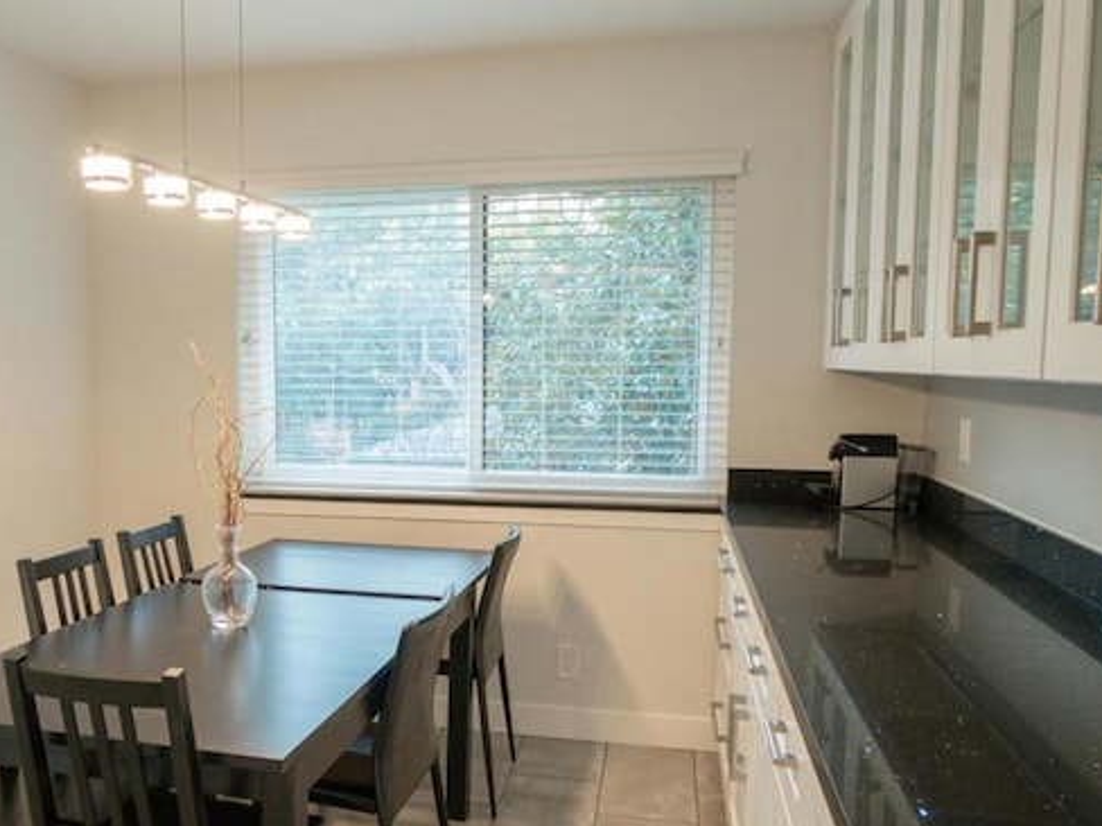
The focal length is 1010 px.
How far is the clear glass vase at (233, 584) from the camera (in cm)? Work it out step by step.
Endpoints: (228, 525), (227, 631)
Real size ≈ 26.0 cm
Apparent size = √((228 − 227)² + (631 − 525)²) = 106 px
Depth = focal length × real size / apparent size = 1010 × 26.0 / 106 = 247.7 cm
